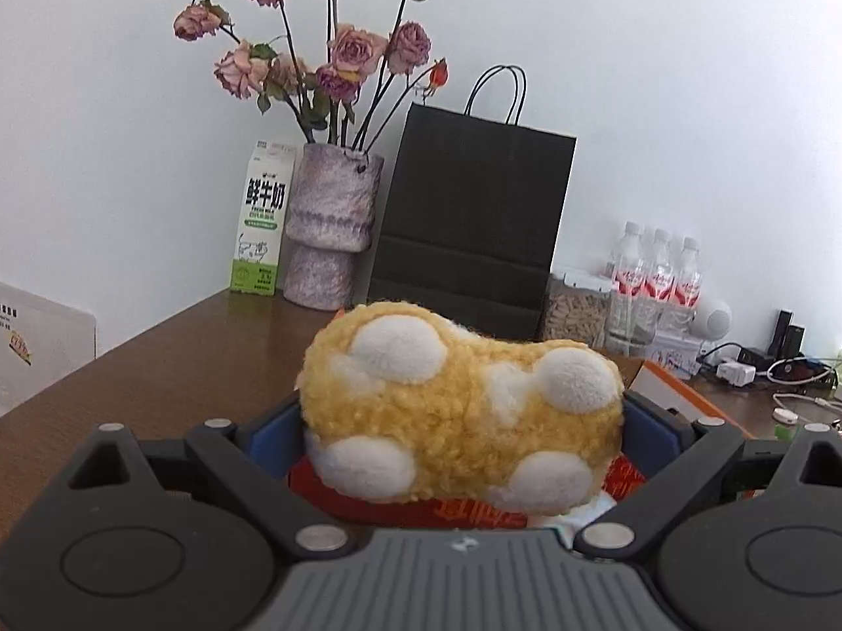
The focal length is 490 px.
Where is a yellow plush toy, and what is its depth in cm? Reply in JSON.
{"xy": [460, 413], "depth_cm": 11.5}
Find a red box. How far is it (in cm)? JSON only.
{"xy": [673, 383], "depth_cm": 44.5}
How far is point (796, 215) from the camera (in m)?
0.857
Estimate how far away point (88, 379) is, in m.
0.317
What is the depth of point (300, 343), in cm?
55.0
